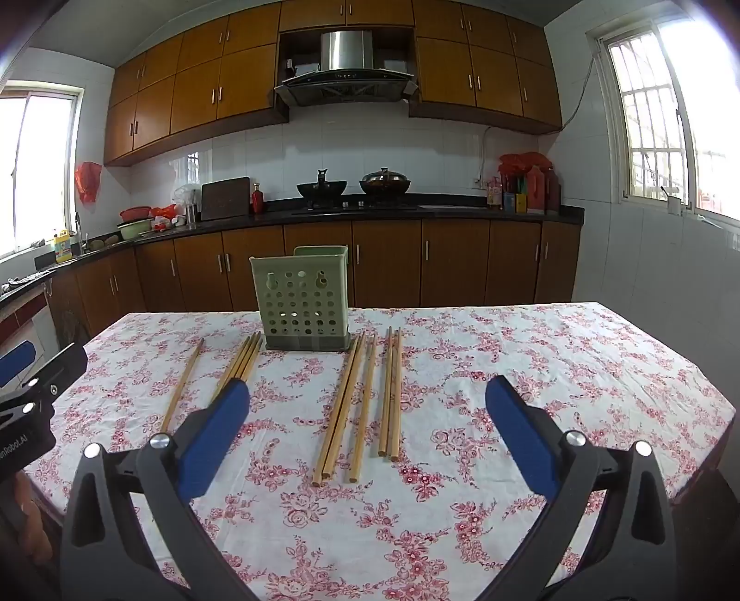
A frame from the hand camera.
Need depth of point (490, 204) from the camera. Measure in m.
Approximately 1.908 metres
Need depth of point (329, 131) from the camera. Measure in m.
Approximately 1.763 metres
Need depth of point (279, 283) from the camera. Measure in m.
Approximately 0.368 metres
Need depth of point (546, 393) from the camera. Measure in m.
Approximately 0.284 metres
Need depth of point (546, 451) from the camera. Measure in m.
Approximately 0.061 metres
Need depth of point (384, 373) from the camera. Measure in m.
Approximately 0.352 metres
